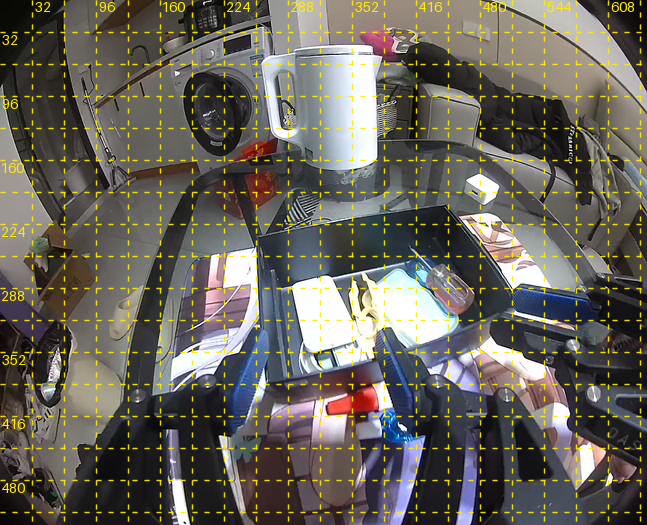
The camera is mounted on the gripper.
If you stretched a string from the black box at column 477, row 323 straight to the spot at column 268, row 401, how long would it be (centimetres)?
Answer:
Around 16.2 centimeters
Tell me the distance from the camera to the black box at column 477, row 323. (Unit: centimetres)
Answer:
Around 12.8 centimeters
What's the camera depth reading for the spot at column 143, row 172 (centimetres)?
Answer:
Around 157.9 centimeters
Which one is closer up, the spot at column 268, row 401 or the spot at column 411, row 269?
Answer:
The spot at column 268, row 401
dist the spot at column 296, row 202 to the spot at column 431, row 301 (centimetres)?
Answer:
Around 23.7 centimeters
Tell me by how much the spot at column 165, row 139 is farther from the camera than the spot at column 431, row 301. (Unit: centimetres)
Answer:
Around 110.6 centimeters
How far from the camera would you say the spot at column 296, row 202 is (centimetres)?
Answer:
Around 35.1 centimeters
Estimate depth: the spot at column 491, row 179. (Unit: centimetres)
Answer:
Around 38.1 centimeters
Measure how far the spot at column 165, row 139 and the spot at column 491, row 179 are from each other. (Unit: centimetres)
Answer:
Around 184.5 centimeters
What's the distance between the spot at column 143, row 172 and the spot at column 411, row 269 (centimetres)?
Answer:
Around 223.1 centimeters
